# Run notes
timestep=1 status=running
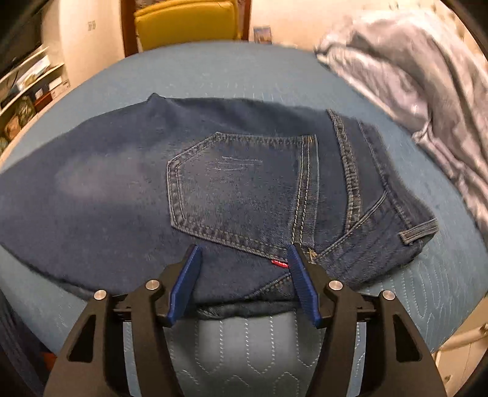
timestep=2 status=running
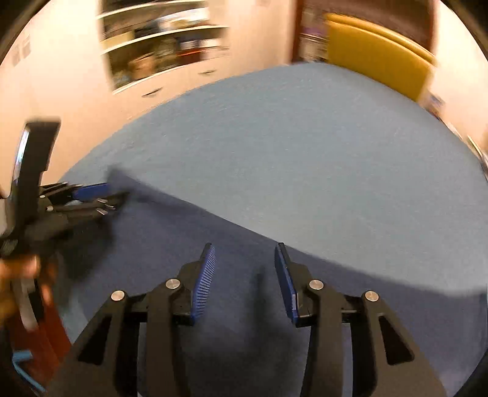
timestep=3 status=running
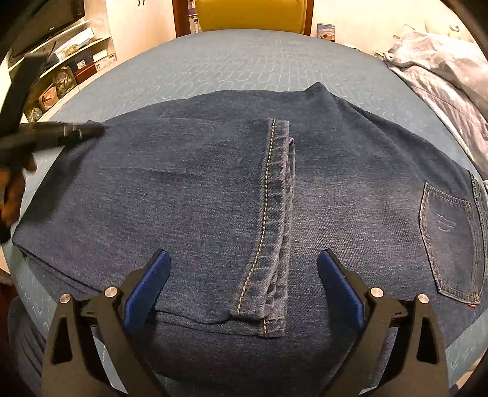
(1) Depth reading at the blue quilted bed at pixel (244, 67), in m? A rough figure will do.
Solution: It's roughly 0.28 metres from the lens.
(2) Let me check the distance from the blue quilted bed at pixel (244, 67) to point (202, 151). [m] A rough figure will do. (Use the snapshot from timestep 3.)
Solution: Estimated: 0.25 metres.
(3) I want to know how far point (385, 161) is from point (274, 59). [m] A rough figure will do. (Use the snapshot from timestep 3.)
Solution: That's roughly 0.35 metres.
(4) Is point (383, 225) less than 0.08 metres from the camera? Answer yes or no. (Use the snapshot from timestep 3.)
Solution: No
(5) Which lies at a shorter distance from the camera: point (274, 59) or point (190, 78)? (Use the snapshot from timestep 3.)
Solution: Should be point (190, 78).
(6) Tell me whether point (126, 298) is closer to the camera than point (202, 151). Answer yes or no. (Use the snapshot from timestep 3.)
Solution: Yes
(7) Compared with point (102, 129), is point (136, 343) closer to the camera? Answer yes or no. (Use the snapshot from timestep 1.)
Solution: Yes
